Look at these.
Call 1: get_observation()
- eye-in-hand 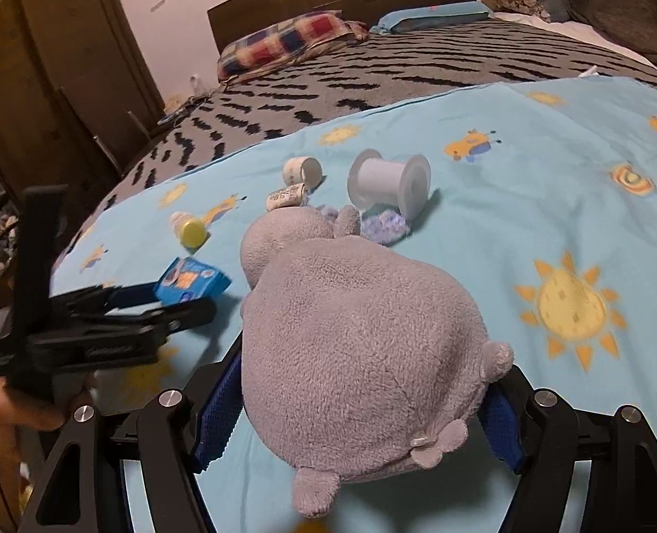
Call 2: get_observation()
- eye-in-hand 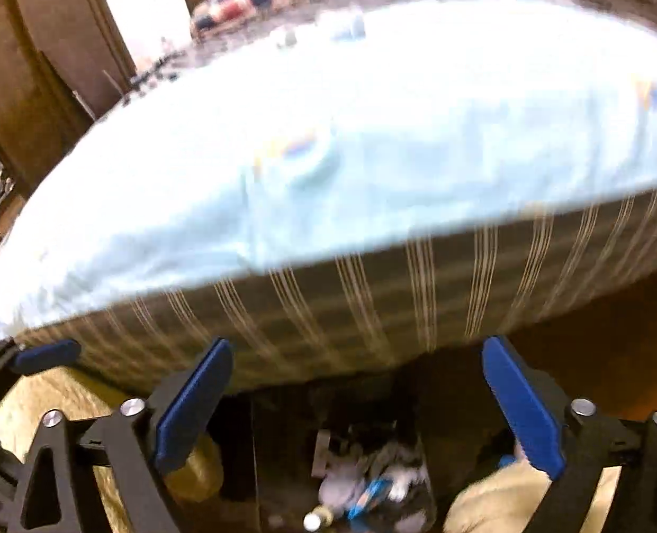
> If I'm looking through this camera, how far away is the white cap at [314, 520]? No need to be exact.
39 centimeters.
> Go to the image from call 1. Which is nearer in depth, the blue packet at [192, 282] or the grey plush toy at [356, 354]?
The grey plush toy.
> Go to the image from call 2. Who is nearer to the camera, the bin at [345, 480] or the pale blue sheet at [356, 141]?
The pale blue sheet.
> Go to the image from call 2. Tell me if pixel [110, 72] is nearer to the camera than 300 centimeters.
Yes.
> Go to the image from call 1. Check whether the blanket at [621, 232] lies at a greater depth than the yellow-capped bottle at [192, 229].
No.
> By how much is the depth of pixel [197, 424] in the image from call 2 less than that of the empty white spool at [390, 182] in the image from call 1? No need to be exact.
13 centimeters.
